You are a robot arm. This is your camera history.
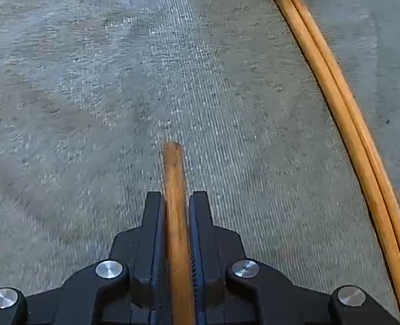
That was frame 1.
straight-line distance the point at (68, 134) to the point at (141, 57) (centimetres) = 5
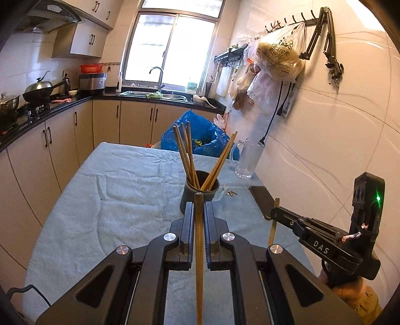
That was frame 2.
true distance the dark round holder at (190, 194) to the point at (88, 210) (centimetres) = 26
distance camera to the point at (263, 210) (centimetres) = 46
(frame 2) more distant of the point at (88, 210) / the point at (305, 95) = point at (305, 95)
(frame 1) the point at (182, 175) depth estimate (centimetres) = 14
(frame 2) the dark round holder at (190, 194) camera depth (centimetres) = 34
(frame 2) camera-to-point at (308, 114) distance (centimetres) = 49
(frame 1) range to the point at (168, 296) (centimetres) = 12
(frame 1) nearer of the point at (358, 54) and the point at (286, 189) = point at (286, 189)
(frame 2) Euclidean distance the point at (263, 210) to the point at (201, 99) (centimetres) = 135
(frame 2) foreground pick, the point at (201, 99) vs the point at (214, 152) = point at (214, 152)
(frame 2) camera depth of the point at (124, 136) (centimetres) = 151
